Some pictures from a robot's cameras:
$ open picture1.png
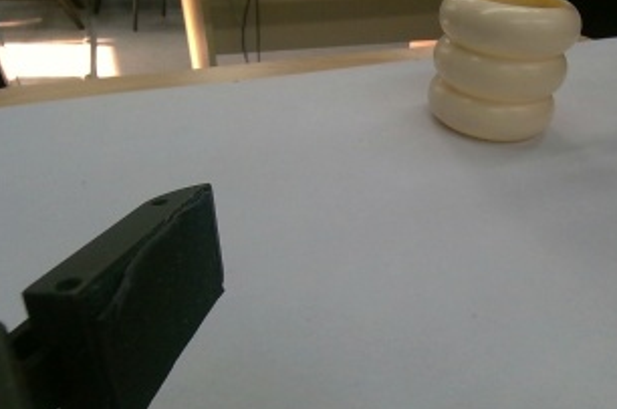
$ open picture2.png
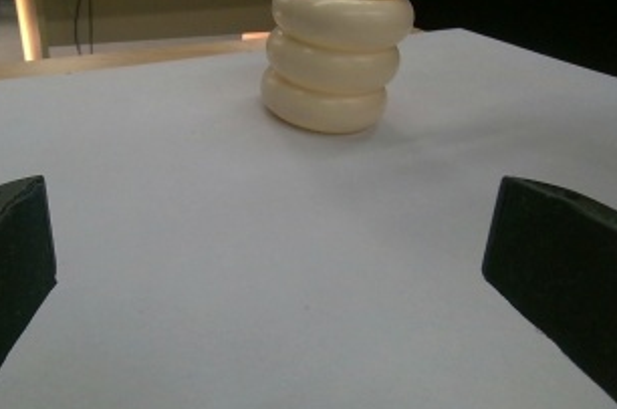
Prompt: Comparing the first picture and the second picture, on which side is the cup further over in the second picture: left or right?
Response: Left.

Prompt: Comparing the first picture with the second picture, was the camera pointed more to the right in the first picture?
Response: No.

